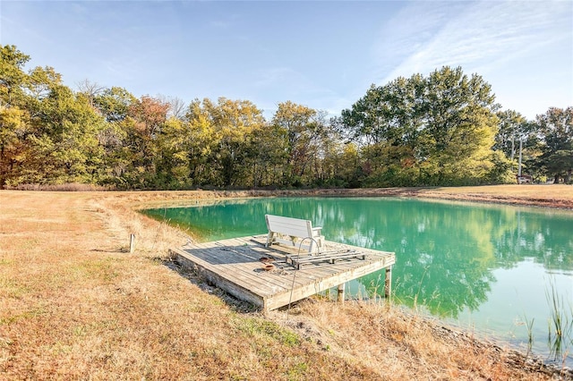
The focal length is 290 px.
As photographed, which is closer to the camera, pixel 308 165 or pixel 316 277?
pixel 316 277

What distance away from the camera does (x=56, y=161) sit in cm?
2731

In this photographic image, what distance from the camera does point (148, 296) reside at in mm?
4340

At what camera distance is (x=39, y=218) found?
10891mm

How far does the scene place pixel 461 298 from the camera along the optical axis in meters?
6.54

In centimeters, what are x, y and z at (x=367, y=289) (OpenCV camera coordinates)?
(194, 237, 685)

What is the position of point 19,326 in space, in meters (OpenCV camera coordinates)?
(-3.01, 1.54, 3.22)

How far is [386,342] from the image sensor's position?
394 centimetres

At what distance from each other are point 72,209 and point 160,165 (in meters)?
20.9

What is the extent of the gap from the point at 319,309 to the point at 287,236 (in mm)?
2848

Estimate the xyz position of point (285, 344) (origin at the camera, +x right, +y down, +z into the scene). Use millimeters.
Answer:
(-15, 1771, 3275)

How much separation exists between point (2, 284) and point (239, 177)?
34.0 m

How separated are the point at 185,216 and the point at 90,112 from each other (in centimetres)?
1873

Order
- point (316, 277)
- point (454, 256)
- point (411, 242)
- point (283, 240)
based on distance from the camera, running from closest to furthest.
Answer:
point (316, 277)
point (283, 240)
point (454, 256)
point (411, 242)

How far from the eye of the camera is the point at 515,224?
15625mm

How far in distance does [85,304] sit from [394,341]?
4309 millimetres

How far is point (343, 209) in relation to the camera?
23.1 meters

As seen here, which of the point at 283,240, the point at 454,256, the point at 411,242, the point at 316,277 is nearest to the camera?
the point at 316,277

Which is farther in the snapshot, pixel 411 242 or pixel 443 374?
pixel 411 242

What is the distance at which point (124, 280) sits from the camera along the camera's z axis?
4949mm

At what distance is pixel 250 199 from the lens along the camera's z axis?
3020 centimetres

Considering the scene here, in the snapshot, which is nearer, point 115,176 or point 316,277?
point 316,277

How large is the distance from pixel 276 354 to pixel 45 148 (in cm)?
3142
